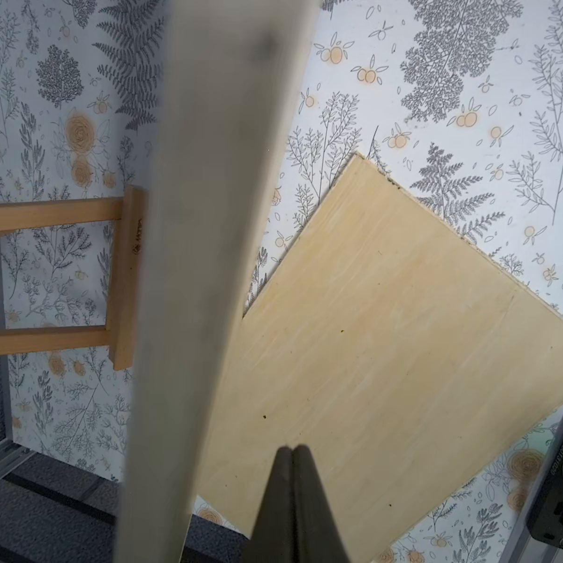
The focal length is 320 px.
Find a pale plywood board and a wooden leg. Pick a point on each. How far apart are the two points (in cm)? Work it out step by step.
Pale plywood board: pixel (401, 358), depth ≈ 33.0 cm
Wooden leg: pixel (129, 227), depth ≈ 31.4 cm
Difference in the image plane ≈ 30.3 cm
Depth difference = 33.0 - 31.4 = 1.6 cm
Straight-line distance = sqrt(difference in the image plane^2 + depth difference^2) = sqrt(30.3^2 + 1.6^2) = 30.3 cm
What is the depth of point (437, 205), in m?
0.30
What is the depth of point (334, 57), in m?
0.29
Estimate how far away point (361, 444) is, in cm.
36.1
